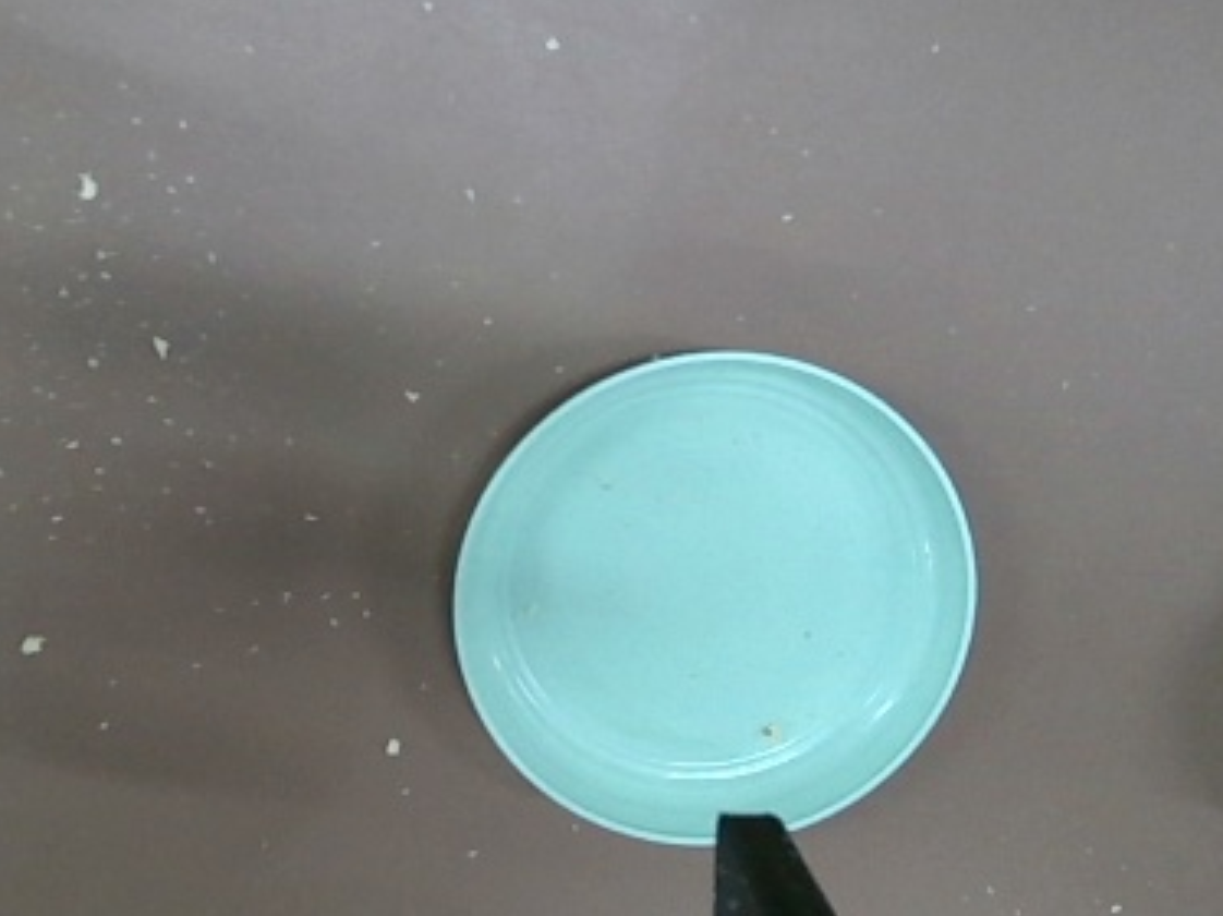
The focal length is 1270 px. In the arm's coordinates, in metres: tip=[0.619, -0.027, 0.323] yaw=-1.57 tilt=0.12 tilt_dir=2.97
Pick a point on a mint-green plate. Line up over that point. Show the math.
Mint-green plate: pixel (717, 590)
Going straight down, the gripper lands at: (415, 345)
Gap right in the picture ≈ 0.117 m
Gap up in the picture ≈ -0.099 m
Picture right, in the arm's axes = (cos(yaw), sin(yaw)) = (cos(-1.57), sin(-1.57)) = (0.001, -1.000)
Picture up, in the arm's axes = (-sin(yaw), cos(yaw)) = (1.000, 0.001)
Move = gap right · picture right + gap up · picture up = 0.117 · (0.001, -1.000) + (-0.099) · (1.000, 0.001) = (-0.099, -0.117) m
New position = tip + move = (0.619, -0.027) + (-0.099, -0.117) = (0.520, -0.144) m
Length of the move = √((-0.099)² + (-0.117)²) = 0.153 m
Already lined up (within 0.02 m)? 0.153 ≥ 0.02, so no
